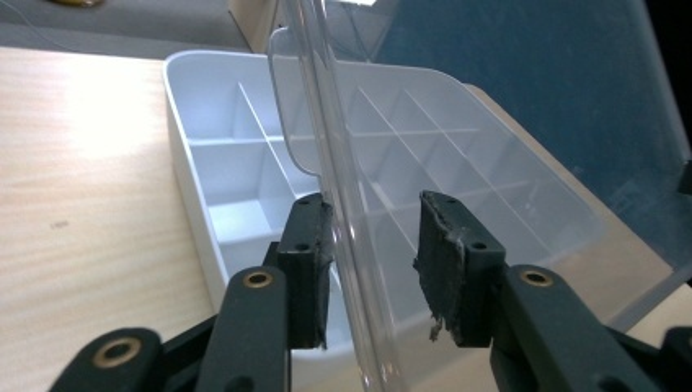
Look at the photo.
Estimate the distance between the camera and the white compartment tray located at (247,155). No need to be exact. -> ~25 centimeters.
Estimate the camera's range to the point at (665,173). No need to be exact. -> ~27 centimeters.
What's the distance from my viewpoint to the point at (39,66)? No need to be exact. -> ~30 centimeters.
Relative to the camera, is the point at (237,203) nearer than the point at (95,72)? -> Yes.
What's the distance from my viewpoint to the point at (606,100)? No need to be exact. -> ~28 centimeters.
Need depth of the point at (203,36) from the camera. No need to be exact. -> ~168 centimeters.
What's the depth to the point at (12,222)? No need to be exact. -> ~21 centimeters.
